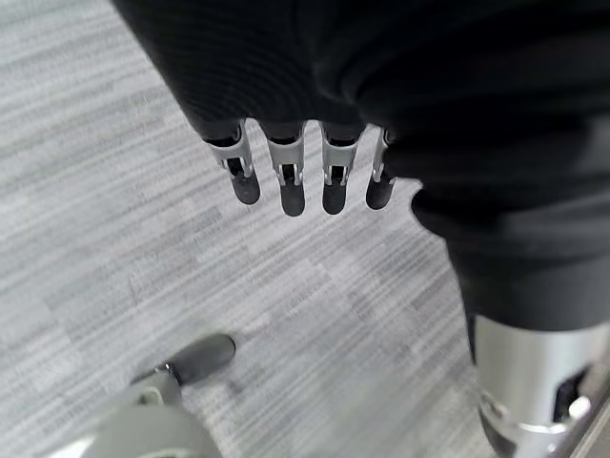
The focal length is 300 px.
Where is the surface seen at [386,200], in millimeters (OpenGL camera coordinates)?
(48, 29, -193)

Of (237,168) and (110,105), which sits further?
(110,105)

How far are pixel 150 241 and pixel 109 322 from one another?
0.147 m

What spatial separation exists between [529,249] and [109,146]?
0.683 meters

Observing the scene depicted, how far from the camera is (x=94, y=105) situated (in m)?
0.571

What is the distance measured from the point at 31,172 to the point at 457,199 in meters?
0.703

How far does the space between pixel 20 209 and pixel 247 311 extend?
419 millimetres

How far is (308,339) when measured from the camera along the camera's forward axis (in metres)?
0.558

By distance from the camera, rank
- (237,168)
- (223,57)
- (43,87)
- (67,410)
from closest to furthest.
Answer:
(223,57) → (237,168) → (67,410) → (43,87)

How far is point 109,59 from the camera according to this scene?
0.600 meters

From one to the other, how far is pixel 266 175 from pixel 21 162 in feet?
1.397

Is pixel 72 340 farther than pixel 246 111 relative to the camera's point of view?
Yes

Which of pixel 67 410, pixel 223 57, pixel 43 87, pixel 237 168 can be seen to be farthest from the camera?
pixel 43 87

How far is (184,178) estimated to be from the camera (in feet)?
1.901

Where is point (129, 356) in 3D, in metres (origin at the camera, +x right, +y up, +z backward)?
(-0.298, -0.180, -0.489)

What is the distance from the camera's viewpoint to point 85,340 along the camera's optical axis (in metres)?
0.481

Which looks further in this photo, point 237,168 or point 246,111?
point 237,168

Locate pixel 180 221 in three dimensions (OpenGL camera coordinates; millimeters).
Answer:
(-245, 46, -560)

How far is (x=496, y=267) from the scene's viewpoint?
0.197ft

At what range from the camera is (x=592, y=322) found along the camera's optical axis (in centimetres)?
5.8

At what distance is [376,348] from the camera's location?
573 mm

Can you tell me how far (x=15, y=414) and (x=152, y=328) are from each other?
0.216m

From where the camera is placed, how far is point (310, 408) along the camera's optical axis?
0.530 meters
